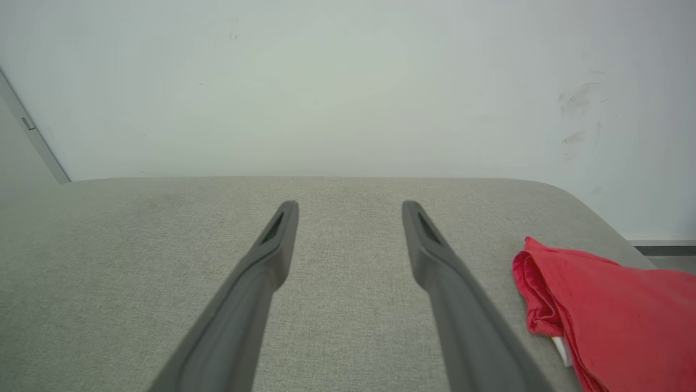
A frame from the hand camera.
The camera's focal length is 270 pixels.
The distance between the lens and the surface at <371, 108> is 60cm.
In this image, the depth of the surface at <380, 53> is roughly 54cm.
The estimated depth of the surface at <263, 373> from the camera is 22cm.
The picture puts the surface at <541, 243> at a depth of 31cm.
